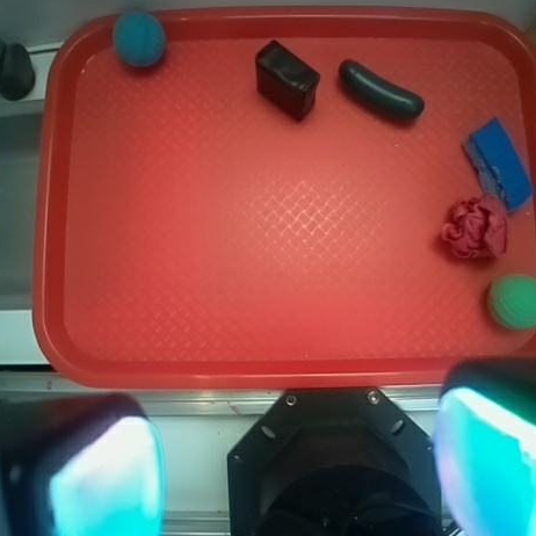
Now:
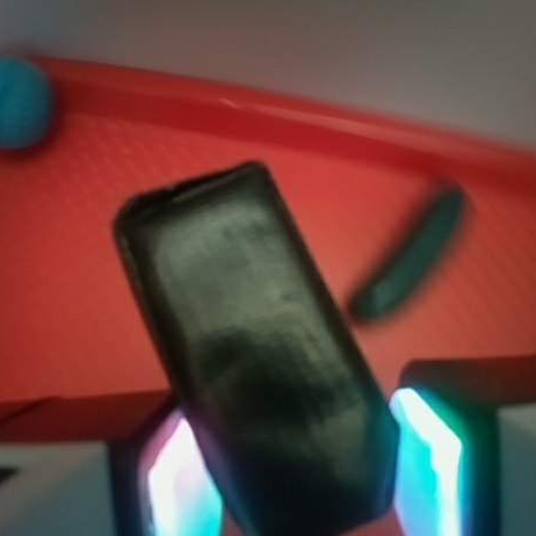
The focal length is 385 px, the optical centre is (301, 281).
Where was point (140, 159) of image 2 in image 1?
[217, 59]
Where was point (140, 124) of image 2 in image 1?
[211, 40]
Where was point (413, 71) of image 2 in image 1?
out of view
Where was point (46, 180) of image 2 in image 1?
[169, 81]
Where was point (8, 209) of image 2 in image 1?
[152, 100]
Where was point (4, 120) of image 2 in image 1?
[146, 47]
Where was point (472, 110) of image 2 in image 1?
out of view
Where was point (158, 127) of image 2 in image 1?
[221, 39]
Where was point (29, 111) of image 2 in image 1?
[157, 41]
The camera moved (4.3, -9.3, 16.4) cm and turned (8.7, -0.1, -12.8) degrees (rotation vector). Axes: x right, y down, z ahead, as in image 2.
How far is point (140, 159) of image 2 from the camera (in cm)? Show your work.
Same point in image 1: (217, 59)
Lens distortion: too large to triangulate
Estimated depth ≈ 17.8 cm
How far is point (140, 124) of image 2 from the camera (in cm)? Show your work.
Same point in image 1: (211, 40)
Lens distortion: too large to triangulate
Estimated depth ≈ 18.1 cm
